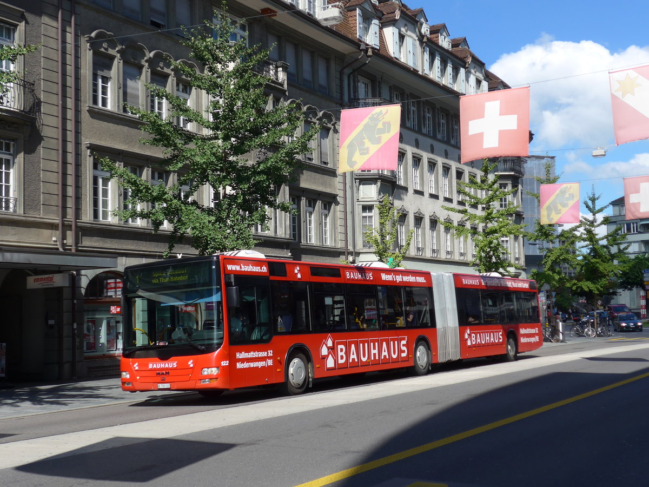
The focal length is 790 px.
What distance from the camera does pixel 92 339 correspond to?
2406cm

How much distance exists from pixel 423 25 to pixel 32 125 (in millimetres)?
29089

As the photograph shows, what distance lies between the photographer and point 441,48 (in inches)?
1844

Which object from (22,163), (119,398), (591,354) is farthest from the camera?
(591,354)

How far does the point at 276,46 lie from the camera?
3316 centimetres

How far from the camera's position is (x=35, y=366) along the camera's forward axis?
2330cm

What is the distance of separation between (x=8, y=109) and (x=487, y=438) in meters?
17.0

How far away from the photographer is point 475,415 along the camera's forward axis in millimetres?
11453

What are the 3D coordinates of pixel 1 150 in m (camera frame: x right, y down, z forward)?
(-8.87, -2.56, 21.75)

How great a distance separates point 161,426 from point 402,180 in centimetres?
3136

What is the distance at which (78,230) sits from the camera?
23.3 m

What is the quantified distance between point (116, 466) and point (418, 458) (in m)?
3.12

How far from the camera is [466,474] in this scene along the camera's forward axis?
7305 millimetres

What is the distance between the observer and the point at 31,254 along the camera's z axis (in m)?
19.1

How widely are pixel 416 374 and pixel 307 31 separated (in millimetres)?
18268

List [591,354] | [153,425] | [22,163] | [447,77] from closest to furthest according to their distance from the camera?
1. [153,425]
2. [22,163]
3. [591,354]
4. [447,77]

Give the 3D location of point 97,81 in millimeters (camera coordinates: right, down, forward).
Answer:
(-7071, -5032, 24656)

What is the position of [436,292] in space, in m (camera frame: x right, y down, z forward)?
(3.23, 1.41, 22.73)

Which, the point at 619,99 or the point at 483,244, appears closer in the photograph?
the point at 619,99

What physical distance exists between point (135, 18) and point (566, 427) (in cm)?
2090

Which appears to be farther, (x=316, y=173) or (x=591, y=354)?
(x=316, y=173)

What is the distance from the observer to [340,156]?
20.2m

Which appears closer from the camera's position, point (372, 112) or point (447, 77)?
point (372, 112)
